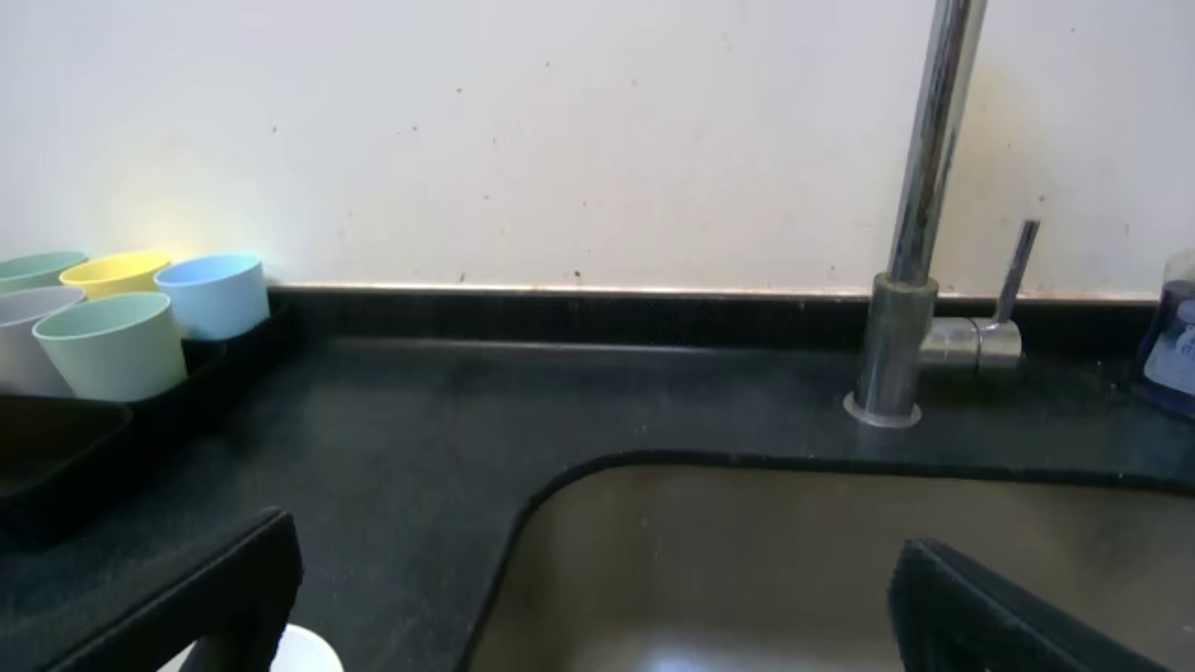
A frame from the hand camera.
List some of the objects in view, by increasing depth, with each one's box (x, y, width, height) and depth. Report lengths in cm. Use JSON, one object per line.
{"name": "metal faucet", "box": [844, 0, 194, 427], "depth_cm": 37.8}
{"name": "sink", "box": [463, 465, 732, 207], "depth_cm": 38.0}
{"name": "light green cup", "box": [34, 291, 153, 110], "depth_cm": 39.0}
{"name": "dark blue bottle", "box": [1133, 254, 62, 164], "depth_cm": 41.6}
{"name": "black tray", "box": [0, 302, 295, 245], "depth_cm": 44.0}
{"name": "blue cup", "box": [155, 254, 114, 86], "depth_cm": 46.4}
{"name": "yellow cup", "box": [60, 250, 110, 51], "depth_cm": 51.4}
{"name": "light green cup", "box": [0, 252, 88, 41], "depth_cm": 53.0}

